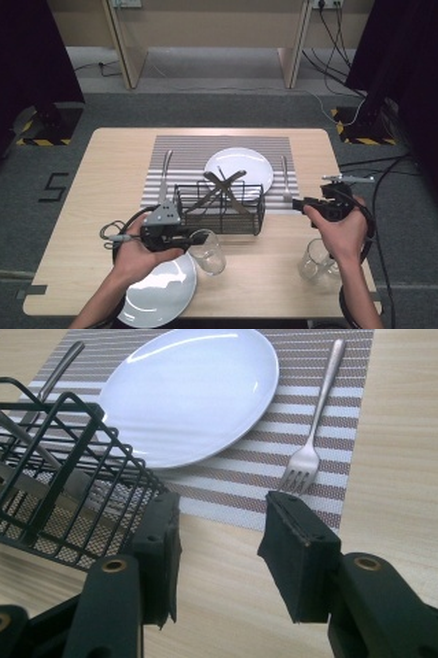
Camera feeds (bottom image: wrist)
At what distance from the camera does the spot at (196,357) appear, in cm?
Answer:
33.9 cm
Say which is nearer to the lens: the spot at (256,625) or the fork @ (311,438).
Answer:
the spot at (256,625)
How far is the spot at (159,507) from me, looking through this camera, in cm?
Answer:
9.4 cm
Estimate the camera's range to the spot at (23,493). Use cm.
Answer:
31.8 cm
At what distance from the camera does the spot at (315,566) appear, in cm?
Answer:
7.3 cm
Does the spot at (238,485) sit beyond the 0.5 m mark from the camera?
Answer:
no
